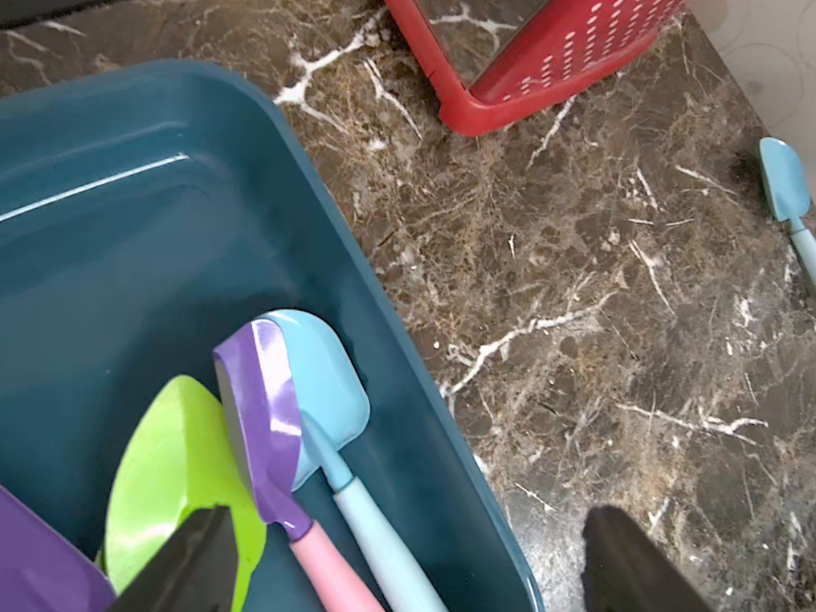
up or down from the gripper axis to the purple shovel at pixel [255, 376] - down
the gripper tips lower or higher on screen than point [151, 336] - lower
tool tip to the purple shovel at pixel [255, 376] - 18.9 centimeters
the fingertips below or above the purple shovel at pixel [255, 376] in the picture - below
